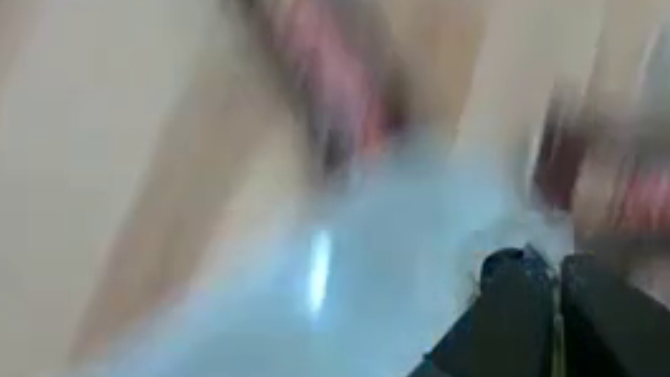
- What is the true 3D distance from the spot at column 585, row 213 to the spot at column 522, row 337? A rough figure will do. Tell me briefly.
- I get 189 millimeters.
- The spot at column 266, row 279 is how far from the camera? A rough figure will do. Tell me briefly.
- Depth: 251 millimeters.
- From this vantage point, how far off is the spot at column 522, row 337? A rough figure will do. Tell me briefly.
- I'd say 78 millimeters.
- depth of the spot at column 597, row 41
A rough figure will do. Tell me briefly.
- It's roughly 290 millimeters from the lens.
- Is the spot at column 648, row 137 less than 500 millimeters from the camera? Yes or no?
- yes
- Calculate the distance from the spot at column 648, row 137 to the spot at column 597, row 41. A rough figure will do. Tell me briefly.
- Roughly 46 millimeters in a straight line.
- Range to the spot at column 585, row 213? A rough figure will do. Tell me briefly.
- Somewhere near 256 millimeters.
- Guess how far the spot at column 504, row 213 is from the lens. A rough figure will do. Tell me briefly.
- About 272 millimeters from the camera.
